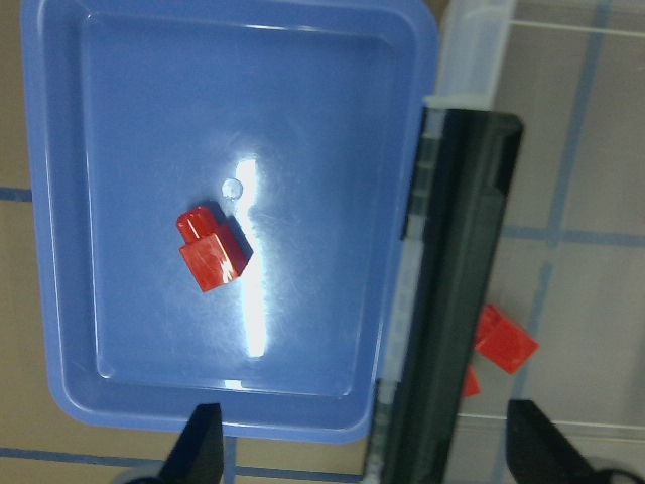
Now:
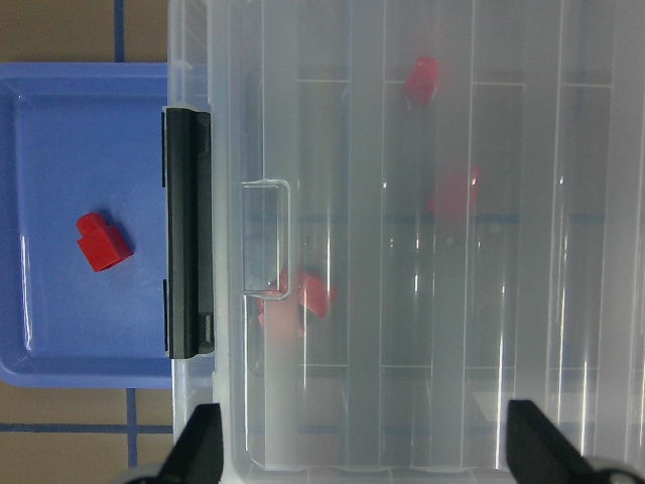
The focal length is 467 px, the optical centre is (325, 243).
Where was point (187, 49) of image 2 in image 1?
out of view
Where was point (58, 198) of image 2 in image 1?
[145, 178]
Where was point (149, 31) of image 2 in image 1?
out of view
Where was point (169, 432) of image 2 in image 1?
[278, 476]
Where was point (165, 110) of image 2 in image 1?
[447, 109]
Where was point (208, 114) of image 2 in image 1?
[514, 118]
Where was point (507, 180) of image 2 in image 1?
out of view
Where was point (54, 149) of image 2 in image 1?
[140, 105]
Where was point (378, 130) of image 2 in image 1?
out of view
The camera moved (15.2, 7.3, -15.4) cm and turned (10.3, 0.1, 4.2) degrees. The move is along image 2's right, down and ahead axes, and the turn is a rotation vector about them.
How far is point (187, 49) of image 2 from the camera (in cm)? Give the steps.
Same point in image 1: out of view, so can't triangulate
Depth by eye ≈ 32.8 cm
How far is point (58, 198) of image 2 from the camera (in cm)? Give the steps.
Same point in image 1: (145, 178)
Lens distortion: small
Corrected for the turn = (145, 178) rotated by (-10.3, -0.1, -4.2) degrees = (144, 276)
Shift in x = 144 − 58 = 86 px
Pixels from centre = 144 − 325 = -181 px
Depth = (focal length × move right − pixels from centre × move ahead) ÷ shift = (467 × 15.2 − (-181) × (-15.4)) ÷ 86 = (7098.4 − 2787.4) ÷ 86 = 4311 ÷ 86 = 50.1 cm
